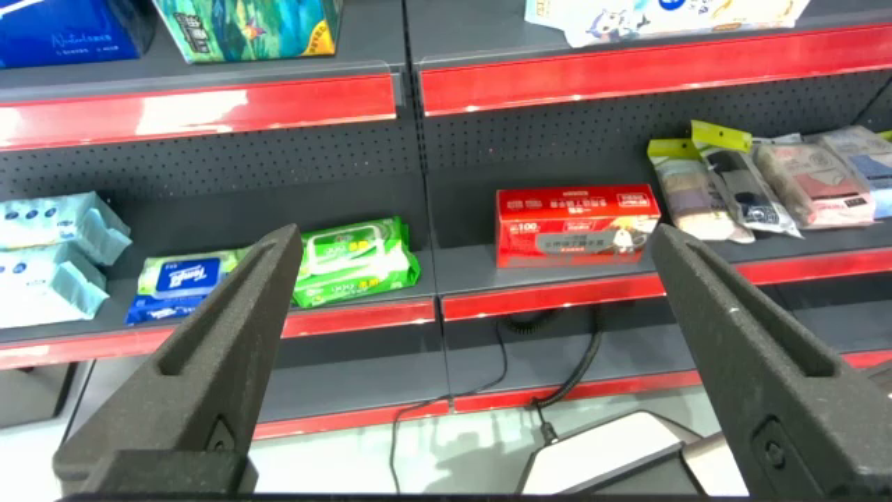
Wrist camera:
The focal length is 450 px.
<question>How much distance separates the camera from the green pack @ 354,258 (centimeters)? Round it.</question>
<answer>About 61 centimeters</answer>
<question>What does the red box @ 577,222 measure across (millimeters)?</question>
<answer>About 113 millimeters</answer>
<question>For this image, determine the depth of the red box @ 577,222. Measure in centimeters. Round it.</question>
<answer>About 59 centimeters</answer>
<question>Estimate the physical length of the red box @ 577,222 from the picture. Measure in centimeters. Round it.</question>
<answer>About 21 centimeters</answer>
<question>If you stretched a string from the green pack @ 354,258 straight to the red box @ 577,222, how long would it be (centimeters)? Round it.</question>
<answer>About 30 centimeters</answer>
